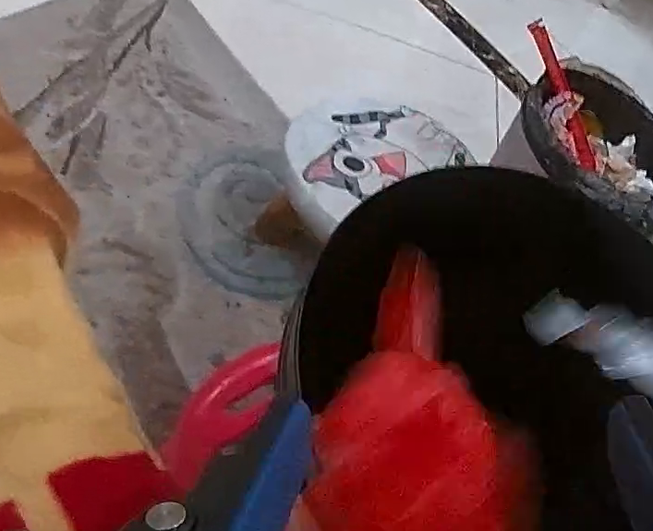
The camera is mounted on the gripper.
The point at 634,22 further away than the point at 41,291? Yes.
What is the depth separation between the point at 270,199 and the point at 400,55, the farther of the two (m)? About 0.270 meters.
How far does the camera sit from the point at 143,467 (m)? About 0.136 meters.
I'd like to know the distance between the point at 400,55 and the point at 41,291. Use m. About 1.024 meters.
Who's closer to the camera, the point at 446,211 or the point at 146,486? The point at 146,486.
